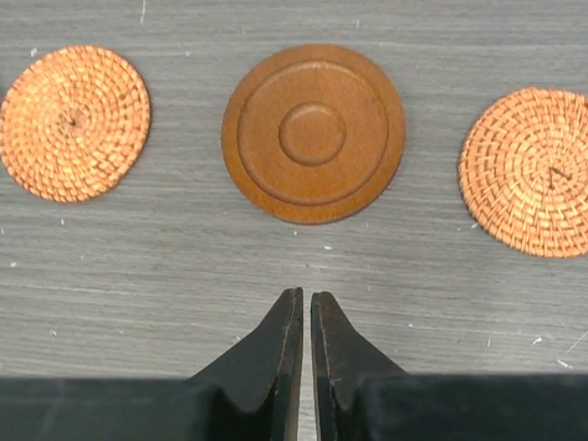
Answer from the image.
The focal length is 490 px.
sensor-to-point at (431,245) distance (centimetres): 27.7
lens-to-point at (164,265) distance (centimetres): 30.2
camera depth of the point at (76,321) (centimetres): 30.5
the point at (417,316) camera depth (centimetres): 27.1
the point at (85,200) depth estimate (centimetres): 31.7
